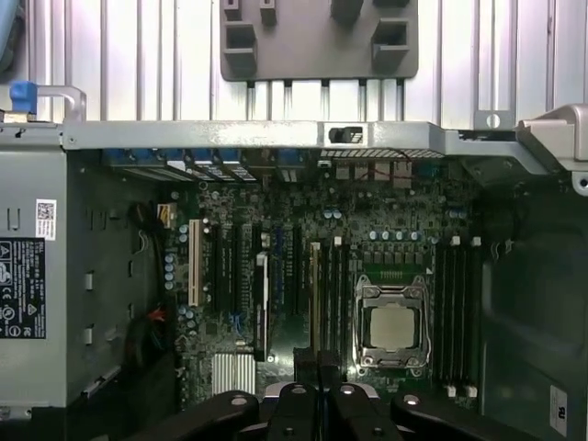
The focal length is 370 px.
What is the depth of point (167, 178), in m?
0.34
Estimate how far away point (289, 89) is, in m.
0.39
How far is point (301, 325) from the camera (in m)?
0.37
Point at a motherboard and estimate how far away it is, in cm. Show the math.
Pixel: (352, 262)
Opposite edges: (165, 284), (476, 284)
Size in pixels = 476 − 165 = 311 px
True size ≈ 31.2 cm
Depth = focal length × true size / size in pixels = 370 × 31.2 / 311 = 37.1 cm
